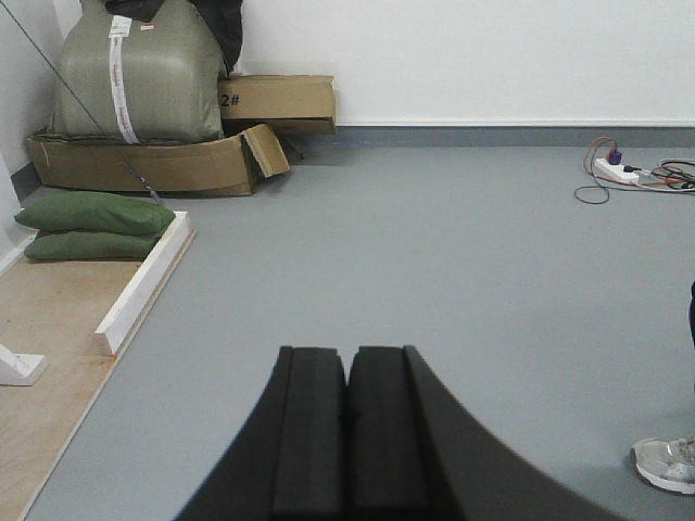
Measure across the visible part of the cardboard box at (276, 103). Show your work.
True span: about 24.5 cm
Edge pixels: (276, 76), (276, 130)
Apparent span = 130 - 76 = 54 px
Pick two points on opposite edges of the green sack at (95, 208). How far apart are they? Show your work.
True span: about 12.5 cm
Edge pixels: (94, 229), (96, 193)
Apparent span = sqrt((96 - 94)^2 + (229 - 193)^2) = 36 px
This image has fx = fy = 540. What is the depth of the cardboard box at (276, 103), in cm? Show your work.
Distance = focal length * true span / apparent span = 540 * 24.5 / 54 = 245.0 cm
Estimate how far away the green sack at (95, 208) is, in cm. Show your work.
Distance = focal length * true span / apparent span = 540 * 12.5 / 36 = 187.5 cm
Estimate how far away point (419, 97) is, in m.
2.537
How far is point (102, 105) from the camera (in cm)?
202.5
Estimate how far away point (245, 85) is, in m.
2.328
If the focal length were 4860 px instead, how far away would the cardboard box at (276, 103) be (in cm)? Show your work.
Distance = focal length * true span / apparent span = 4860 * 24.5 / 54 = 2205.0 cm
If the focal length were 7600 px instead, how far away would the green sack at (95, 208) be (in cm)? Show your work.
Distance = focal length * true span / apparent span = 7600 * 12.5 / 36 = 2638.9 cm
